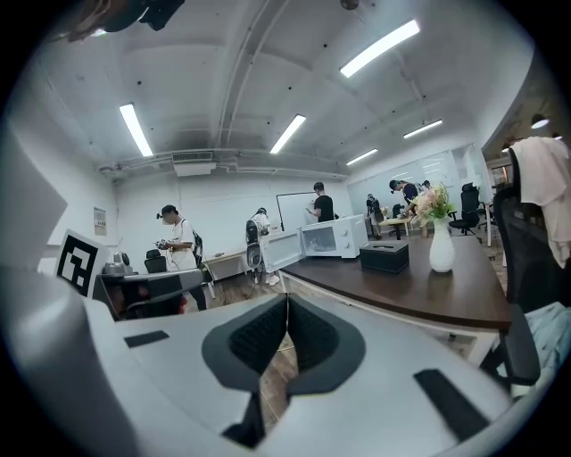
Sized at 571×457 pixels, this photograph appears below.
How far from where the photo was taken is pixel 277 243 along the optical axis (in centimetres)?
96.0

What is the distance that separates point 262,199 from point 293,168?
159.4 centimetres

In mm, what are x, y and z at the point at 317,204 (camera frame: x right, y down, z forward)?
(586, -462, 2618)

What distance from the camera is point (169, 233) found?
2810mm

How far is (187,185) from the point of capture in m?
3.10

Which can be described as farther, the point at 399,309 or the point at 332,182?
the point at 332,182

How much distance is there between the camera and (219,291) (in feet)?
8.71

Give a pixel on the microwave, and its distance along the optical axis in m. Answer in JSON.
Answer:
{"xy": [335, 238], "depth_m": 0.876}

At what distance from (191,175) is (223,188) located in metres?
1.00

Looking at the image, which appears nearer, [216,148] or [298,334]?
[298,334]

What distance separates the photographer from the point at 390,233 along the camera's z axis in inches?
159.39

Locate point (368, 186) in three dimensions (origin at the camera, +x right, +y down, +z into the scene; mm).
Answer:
(3477, -1801, 5133)

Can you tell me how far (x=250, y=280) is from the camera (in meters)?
3.10

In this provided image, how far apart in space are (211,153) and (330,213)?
2.99 metres

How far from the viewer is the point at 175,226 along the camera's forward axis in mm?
1597

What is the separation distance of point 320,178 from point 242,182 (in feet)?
10.73

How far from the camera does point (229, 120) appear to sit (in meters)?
2.39

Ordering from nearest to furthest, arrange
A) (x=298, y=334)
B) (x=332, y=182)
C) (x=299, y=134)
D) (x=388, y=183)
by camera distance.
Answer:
1. (x=298, y=334)
2. (x=299, y=134)
3. (x=388, y=183)
4. (x=332, y=182)
